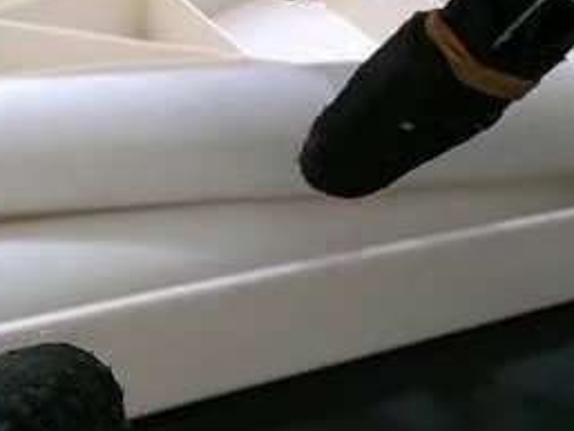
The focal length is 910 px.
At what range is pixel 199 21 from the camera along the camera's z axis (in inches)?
13.26

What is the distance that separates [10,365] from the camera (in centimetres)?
8.7

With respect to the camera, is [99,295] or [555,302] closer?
[99,295]

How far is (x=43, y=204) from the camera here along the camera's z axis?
19.4 cm

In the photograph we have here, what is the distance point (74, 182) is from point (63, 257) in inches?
0.64

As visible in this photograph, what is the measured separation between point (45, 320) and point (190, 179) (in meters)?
0.04

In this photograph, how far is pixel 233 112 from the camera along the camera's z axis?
203 millimetres

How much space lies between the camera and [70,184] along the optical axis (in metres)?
0.19

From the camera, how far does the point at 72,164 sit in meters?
0.19

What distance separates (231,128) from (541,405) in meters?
0.10

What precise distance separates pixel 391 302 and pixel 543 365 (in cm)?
4.8

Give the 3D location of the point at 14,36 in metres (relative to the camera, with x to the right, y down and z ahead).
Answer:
(-0.082, -0.054, 0.285)

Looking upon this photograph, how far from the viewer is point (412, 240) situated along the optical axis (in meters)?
0.22

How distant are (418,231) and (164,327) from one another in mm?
69

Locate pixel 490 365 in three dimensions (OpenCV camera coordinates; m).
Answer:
(0.054, 0.039, 0.234)

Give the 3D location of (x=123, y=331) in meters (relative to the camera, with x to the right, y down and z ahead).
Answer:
(-0.033, 0.024, 0.187)

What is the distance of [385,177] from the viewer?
20.9 centimetres

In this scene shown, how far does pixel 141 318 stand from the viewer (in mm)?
190

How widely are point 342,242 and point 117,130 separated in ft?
0.19
